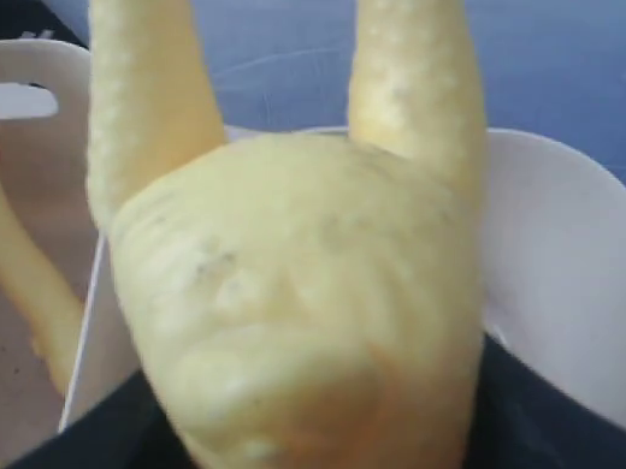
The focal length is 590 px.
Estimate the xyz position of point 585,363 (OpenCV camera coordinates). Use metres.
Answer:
(0.117, 0.055, 0.259)

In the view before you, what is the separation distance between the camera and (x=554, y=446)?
7.3 cm

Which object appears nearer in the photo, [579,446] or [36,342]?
[579,446]

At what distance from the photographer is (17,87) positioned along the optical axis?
0.336 meters

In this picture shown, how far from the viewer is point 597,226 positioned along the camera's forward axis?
254mm

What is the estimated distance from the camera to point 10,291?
30.3cm

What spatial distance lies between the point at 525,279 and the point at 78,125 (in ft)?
0.849

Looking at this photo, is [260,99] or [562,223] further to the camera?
[260,99]

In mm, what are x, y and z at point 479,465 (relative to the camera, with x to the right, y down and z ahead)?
(26, 37, 97)

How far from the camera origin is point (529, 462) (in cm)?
7.4

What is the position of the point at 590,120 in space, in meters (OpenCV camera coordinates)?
(0.237, -0.097, 0.504)

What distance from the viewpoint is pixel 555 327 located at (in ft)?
0.944

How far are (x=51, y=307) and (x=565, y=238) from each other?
253mm

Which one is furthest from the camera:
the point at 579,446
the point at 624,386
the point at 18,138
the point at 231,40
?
the point at 231,40

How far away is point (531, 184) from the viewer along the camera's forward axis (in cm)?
29.0

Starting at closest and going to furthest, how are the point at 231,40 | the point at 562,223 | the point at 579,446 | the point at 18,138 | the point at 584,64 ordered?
the point at 579,446, the point at 562,223, the point at 18,138, the point at 584,64, the point at 231,40

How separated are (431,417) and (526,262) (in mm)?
248

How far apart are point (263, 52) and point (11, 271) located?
0.330 m

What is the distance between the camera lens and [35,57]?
0.304m

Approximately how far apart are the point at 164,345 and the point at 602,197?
0.225 metres

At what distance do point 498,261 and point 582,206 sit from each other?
0.073 metres

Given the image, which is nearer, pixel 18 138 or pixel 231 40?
pixel 18 138

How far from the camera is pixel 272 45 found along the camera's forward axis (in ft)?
1.766
